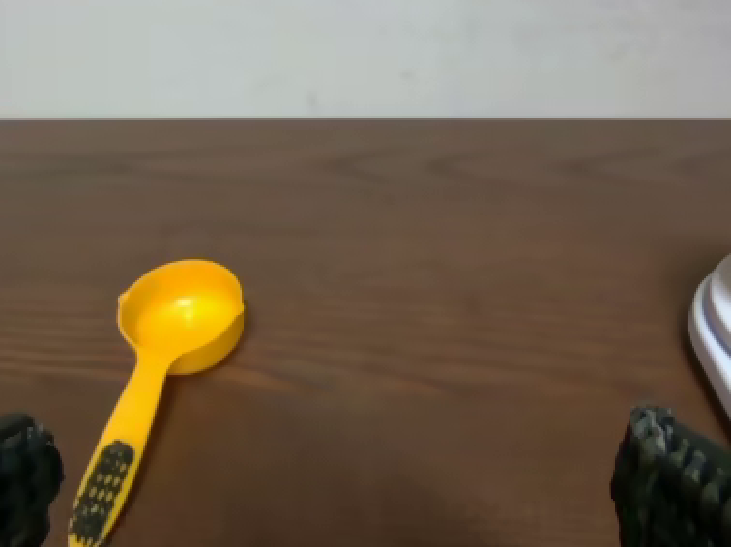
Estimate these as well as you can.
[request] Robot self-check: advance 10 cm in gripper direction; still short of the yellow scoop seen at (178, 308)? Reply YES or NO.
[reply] YES
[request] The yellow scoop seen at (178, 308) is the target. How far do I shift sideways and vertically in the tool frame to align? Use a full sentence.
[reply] In the gripper's frame, pointing the fingers straight at the yellow scoop seen at (178, 308) calls for a shift of 9.0 cm left and 12.1 cm down.
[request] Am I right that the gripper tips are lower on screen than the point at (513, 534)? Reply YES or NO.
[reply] NO.
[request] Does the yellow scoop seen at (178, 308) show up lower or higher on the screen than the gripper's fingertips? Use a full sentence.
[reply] The yellow scoop seen at (178, 308) is higher in the camera image.
